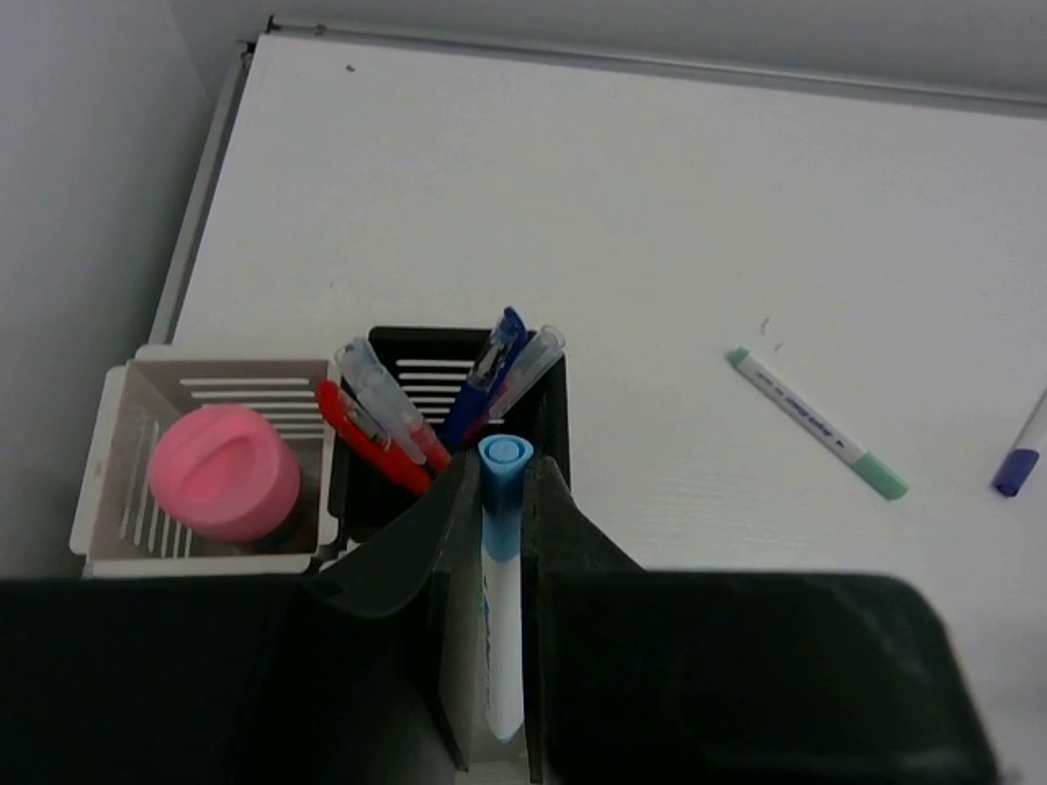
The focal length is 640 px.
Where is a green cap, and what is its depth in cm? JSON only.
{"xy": [867, 466], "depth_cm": 36.3}
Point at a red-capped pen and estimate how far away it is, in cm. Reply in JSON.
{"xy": [339, 409], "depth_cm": 21.8}
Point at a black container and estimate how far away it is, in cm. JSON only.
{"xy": [368, 502], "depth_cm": 24.2}
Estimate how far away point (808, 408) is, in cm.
37.4
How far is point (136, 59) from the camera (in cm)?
46.5
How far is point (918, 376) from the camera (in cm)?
39.9
